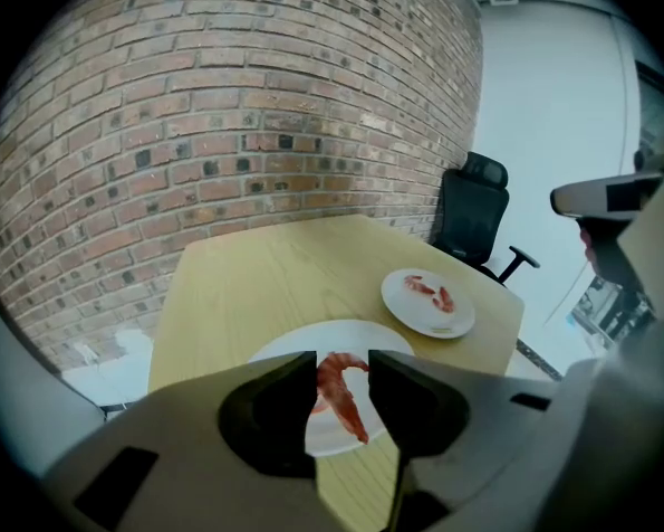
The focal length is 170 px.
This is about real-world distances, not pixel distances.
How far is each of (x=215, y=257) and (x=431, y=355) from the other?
43.6 centimetres

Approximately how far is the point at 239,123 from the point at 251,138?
5.0 centimetres

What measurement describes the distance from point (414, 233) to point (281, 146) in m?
0.88

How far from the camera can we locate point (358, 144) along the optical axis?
1.695ft

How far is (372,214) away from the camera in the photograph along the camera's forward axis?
2.354 ft

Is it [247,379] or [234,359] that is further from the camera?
[234,359]

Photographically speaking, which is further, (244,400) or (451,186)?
(451,186)

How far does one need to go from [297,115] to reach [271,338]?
54.7 centimetres

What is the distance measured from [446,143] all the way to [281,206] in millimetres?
990

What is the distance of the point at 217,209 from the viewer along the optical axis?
0.41m

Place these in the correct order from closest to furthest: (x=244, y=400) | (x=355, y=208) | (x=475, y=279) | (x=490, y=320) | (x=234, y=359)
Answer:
(x=244, y=400)
(x=234, y=359)
(x=490, y=320)
(x=475, y=279)
(x=355, y=208)

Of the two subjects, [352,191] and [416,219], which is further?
[416,219]

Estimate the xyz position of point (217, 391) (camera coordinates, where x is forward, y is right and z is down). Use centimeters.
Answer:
(4.4, -4.1, 4.4)

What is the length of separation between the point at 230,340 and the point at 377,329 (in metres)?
0.18

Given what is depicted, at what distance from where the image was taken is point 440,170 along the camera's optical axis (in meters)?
0.81

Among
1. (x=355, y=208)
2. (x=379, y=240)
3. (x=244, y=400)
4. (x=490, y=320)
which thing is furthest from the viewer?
(x=355, y=208)

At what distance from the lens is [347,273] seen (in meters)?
0.31

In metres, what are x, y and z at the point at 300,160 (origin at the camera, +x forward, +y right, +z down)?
(0.460, -0.097, -0.319)

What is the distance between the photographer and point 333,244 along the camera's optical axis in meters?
0.41

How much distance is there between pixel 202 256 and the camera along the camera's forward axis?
345mm

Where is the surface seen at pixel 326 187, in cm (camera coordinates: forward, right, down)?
(54.8, -2.1, -27.1)

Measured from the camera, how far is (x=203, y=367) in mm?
146

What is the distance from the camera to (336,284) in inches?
10.95
